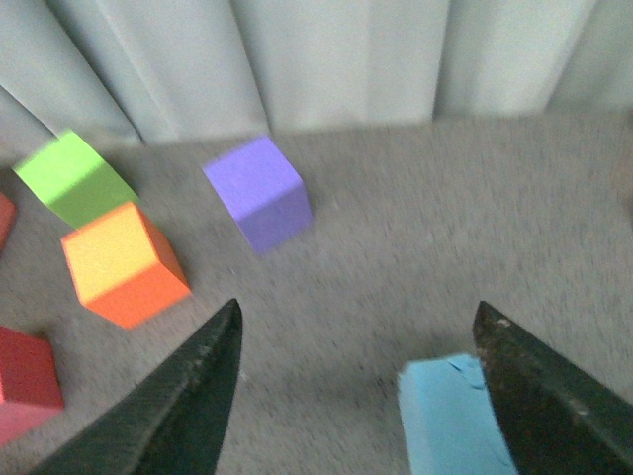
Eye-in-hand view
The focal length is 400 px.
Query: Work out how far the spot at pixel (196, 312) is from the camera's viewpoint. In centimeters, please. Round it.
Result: ~32cm.
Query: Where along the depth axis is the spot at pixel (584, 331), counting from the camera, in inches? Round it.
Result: ~11in.
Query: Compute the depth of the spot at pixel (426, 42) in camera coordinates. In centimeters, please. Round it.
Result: ~32cm.
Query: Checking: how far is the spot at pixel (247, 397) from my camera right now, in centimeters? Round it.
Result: ~29cm.
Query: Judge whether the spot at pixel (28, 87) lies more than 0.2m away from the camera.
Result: Yes.
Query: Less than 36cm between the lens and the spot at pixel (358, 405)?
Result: Yes.
